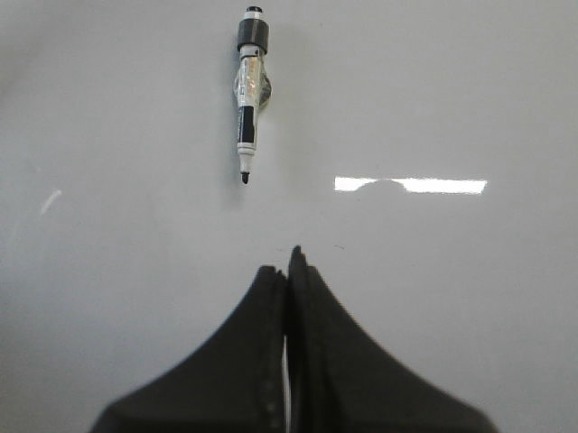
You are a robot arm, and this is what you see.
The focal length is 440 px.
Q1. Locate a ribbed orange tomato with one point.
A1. There isn't a ribbed orange tomato in this view.

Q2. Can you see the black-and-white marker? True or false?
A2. True.

